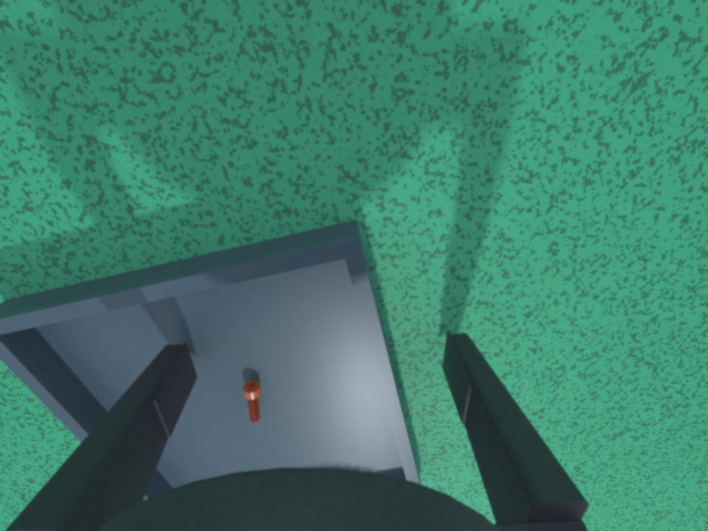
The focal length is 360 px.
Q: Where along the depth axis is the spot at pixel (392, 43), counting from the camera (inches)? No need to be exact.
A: 3 in.
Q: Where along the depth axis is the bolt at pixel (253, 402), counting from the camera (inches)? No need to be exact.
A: 5 in.
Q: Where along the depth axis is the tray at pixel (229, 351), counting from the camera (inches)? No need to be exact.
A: 5 in.
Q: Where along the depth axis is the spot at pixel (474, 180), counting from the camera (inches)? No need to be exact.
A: 4 in.
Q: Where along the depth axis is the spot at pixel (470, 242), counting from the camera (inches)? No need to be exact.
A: 5 in.
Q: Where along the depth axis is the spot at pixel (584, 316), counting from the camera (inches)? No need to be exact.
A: 5 in.
